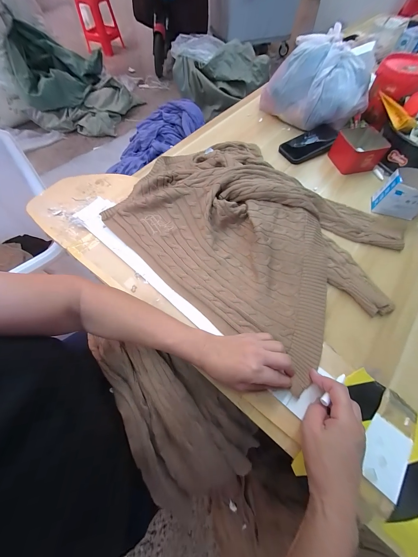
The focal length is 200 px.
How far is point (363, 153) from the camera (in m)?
0.498
